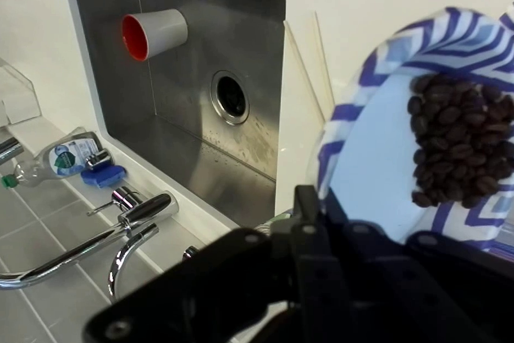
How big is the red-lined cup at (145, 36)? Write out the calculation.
Actual size ≈ 13.4 cm
Opposite edges: (122, 39), (187, 31)
Apparent size = √((187 − 122)² + (39 − 31)²) = 65 px
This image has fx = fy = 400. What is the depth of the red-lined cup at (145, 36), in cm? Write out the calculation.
Distance = focal length × actual size ÷ apparent size = 400 × 13.4 ÷ 65 = 82.5 cm
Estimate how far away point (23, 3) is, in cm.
98.6
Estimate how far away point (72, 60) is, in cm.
91.2
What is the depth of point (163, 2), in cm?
87.6
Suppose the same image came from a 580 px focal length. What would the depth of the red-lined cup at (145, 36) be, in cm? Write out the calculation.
Distance = focal length × actual size ÷ apparent size = 580 × 13.4 ÷ 65 = 119.6 cm
